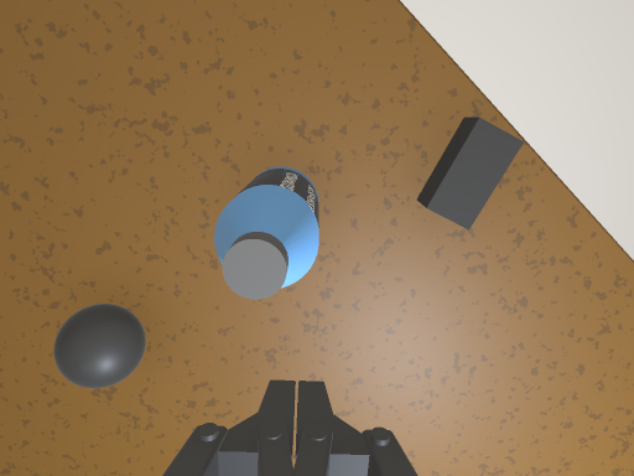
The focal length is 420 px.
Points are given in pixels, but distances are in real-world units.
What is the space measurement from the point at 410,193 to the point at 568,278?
0.518 feet

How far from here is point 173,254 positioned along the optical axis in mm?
359

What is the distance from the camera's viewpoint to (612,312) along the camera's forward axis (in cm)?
37.2

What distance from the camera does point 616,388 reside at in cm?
39.4

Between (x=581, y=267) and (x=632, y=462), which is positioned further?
(x=632, y=462)

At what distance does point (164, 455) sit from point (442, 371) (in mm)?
282

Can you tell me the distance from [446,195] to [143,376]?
1.021 ft

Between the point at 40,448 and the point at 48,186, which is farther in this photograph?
the point at 40,448

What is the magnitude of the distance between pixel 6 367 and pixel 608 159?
118.5 cm

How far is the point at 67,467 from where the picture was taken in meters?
0.421

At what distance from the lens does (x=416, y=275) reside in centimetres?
36.3

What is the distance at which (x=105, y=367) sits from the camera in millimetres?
318

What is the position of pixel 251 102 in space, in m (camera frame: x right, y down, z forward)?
(-0.050, -0.104, 0.325)

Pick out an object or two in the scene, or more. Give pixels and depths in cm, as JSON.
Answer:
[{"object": "bottle", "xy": [265, 227], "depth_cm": 21.3}, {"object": "block", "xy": [469, 171], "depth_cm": 30.6}, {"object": "ball", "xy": [99, 346], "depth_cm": 31.6}]

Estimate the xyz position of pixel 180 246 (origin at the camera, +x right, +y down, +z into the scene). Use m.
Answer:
(-0.115, 0.007, 0.357)

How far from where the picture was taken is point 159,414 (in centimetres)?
40.3

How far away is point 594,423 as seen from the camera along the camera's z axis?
15.91 inches
